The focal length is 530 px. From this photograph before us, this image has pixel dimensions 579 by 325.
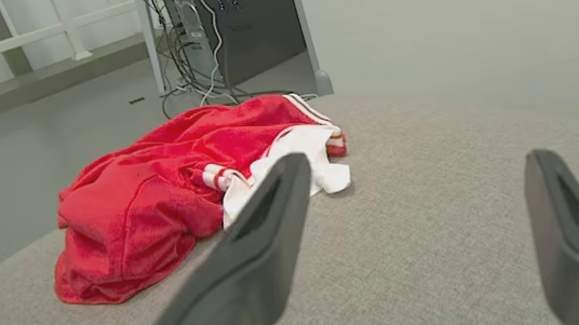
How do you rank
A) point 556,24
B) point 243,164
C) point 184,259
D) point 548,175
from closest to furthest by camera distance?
point 548,175
point 184,259
point 243,164
point 556,24

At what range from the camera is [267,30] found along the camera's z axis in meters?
2.071

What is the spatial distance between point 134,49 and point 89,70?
217 mm

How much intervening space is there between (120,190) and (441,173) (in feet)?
0.734

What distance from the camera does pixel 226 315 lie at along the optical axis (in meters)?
0.077

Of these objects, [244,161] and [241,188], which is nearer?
[241,188]

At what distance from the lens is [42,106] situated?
2569mm

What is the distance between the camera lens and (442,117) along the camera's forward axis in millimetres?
505

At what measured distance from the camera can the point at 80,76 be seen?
2.609m

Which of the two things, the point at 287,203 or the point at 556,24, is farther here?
the point at 556,24

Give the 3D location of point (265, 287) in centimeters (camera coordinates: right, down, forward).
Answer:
(-0.3, 1.9, 8.5)

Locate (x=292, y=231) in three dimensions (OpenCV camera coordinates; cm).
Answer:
(0.1, 1.2, 9.4)

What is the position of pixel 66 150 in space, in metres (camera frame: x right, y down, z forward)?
(-0.742, -0.047, 2.008)

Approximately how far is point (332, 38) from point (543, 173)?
3.285 ft

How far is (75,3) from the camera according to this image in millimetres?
2486

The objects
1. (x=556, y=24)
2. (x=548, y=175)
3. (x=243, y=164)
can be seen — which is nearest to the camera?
(x=548, y=175)

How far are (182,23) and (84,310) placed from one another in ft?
5.567

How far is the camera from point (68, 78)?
8.495ft

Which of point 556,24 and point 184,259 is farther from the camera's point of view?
point 556,24

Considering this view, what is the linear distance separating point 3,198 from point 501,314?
182.8 centimetres

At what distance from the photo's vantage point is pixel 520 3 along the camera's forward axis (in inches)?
27.37

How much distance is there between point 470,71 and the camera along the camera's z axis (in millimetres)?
824

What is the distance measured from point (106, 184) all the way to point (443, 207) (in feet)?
0.770
